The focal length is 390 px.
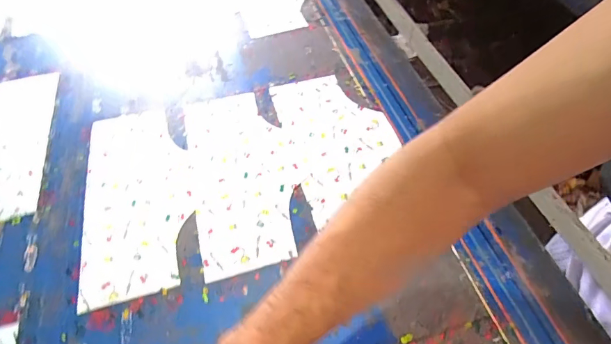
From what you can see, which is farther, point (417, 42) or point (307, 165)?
point (417, 42)

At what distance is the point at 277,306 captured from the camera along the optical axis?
0.292 metres

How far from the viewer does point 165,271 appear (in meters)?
0.492

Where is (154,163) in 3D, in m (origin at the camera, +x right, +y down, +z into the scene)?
(-0.232, -0.013, 0.598)

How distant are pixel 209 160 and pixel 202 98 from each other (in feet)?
0.456

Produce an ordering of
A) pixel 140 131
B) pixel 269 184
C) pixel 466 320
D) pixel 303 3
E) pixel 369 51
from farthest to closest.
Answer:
pixel 303 3, pixel 369 51, pixel 140 131, pixel 269 184, pixel 466 320

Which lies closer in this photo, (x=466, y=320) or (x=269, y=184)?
(x=466, y=320)

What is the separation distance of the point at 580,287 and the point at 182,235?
1.798 ft

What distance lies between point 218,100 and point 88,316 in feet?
1.234

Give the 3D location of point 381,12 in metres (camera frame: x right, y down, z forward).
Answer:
(0.162, -0.338, 0.830)

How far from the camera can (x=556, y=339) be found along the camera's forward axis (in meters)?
0.437

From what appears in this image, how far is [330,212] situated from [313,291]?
9.98 inches

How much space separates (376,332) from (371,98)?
384mm

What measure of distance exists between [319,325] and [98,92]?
62.4 centimetres

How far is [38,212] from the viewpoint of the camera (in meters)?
0.550

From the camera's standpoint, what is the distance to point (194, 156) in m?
0.605

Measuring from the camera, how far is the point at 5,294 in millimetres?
480

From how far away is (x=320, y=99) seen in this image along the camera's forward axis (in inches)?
26.56

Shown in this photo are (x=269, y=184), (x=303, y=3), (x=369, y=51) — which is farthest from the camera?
(x=303, y=3)

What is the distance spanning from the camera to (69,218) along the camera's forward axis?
540 millimetres

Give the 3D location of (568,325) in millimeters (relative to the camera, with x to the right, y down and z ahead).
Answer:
(301, 176, 447)

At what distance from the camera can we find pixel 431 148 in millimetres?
279

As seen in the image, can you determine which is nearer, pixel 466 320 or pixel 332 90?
pixel 466 320
